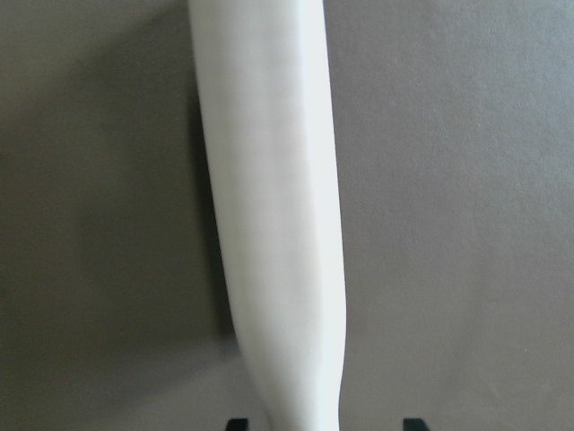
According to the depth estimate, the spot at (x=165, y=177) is 181 mm from the camera.
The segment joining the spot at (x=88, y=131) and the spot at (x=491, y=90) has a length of 181 mm.
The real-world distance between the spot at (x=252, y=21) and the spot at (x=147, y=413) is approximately 180 mm.
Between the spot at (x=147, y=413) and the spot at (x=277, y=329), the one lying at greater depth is the spot at (x=147, y=413).
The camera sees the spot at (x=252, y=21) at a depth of 118 mm.
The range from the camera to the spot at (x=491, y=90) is 192 mm.
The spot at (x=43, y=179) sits 175 mm from the camera.
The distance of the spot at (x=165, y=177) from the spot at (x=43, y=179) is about 50 mm.
